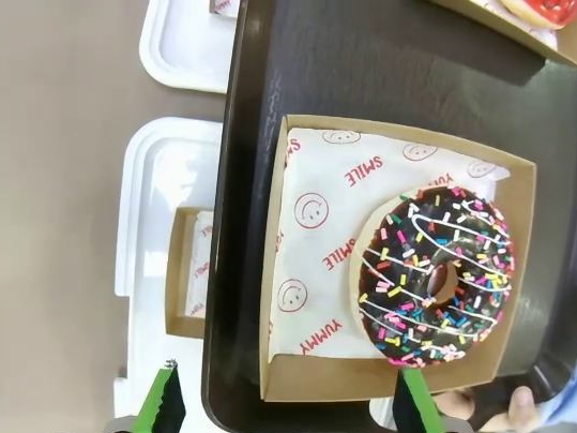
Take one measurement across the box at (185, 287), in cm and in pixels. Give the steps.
Physical size ≈ 13.0 cm
Edge pixels: (182, 335), (192, 208)
Size in pixels = √((192 − 182)² + (335 − 208)²) = 127 px
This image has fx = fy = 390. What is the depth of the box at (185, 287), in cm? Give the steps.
Depth = focal length × physical size / size in pixels = 390 × 13.0 / 127 = 39.9 cm
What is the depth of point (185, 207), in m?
0.361
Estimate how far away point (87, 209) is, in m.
0.371
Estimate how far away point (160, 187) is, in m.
0.368
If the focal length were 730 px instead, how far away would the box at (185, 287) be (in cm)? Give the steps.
Depth = focal length × physical size / size in pixels = 730 × 13.0 / 127 = 74.7 cm
